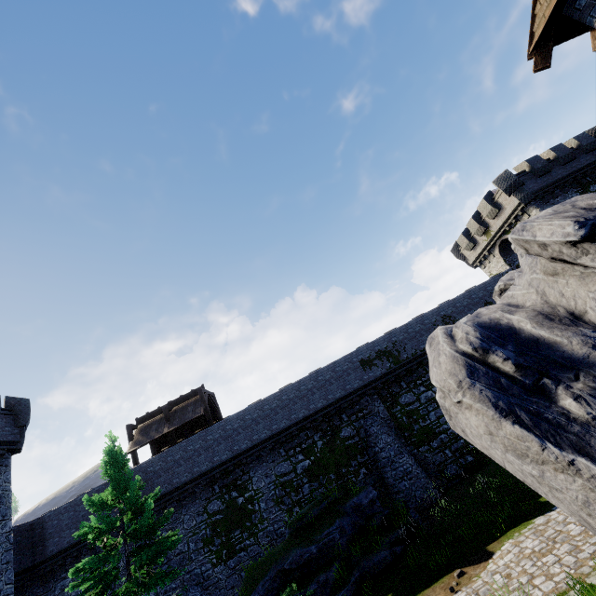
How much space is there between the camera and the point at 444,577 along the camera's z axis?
10.3 m

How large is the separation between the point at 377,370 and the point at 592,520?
66.0 feet

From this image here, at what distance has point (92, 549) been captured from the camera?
19422 millimetres

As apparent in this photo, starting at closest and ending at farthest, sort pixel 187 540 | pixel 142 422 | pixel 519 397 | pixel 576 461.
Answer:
pixel 576 461, pixel 519 397, pixel 187 540, pixel 142 422

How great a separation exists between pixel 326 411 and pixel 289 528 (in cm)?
741

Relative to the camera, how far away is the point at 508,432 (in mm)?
3158

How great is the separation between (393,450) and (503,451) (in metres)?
18.3

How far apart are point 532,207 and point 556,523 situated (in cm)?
2350

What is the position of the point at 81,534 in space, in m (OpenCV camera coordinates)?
(-9.67, 10.55, 13.31)

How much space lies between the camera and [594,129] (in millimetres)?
26172

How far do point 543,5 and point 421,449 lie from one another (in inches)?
854

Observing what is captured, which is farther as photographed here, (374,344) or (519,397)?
(374,344)

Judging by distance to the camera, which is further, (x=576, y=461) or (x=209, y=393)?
(x=209, y=393)

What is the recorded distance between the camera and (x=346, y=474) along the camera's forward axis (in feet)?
65.4

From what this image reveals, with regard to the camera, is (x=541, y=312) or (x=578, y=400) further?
(x=541, y=312)

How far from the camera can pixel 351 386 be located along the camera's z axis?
21906 millimetres

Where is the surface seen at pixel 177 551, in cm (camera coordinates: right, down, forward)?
(-770, 1621, 1903)

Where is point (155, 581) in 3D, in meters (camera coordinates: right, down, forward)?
(-5.82, 11.62, 12.21)

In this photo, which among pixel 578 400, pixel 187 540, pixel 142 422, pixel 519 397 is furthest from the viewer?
pixel 142 422

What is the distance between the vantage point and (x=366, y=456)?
2027 centimetres

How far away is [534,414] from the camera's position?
309 centimetres

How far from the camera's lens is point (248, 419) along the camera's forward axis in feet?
70.9

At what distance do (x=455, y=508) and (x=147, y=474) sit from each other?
19351mm
